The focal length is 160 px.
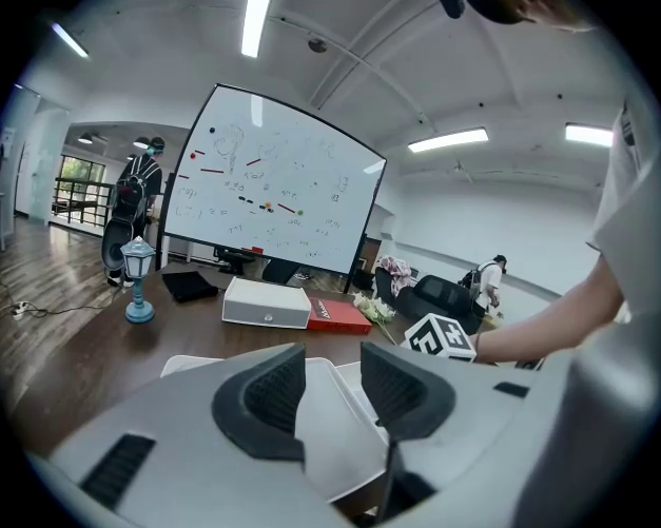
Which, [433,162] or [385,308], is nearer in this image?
[385,308]

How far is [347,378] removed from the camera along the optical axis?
298 mm

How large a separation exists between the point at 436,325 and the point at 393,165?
13.937 feet

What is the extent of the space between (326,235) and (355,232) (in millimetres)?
216

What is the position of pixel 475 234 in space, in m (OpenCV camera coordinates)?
(2.745, -0.561, 2.349)

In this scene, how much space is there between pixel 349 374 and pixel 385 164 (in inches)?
48.91

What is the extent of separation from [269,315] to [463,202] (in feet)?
12.753

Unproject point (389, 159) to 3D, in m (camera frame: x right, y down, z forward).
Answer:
(1.409, -2.498, 3.259)

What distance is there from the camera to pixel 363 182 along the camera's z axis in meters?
0.980

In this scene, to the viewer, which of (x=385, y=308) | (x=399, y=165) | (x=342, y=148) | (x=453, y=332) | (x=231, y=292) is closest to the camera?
(x=453, y=332)

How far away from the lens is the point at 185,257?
7.024 feet

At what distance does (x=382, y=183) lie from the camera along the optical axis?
132.56 inches

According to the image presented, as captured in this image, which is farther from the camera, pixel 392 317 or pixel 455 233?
pixel 455 233

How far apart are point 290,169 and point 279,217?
282 mm

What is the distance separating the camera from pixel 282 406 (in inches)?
2.87

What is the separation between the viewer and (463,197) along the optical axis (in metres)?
2.587

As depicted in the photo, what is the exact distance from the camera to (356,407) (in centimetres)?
17.8

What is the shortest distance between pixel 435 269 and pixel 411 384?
358.6 centimetres

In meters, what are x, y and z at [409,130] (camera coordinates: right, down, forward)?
(1.492, -2.533, 2.280)

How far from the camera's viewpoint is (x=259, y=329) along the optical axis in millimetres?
400

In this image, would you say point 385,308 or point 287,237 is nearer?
point 385,308

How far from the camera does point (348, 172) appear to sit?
3.022ft

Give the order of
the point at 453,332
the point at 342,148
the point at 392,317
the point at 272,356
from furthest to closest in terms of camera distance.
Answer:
the point at 342,148 → the point at 392,317 → the point at 453,332 → the point at 272,356
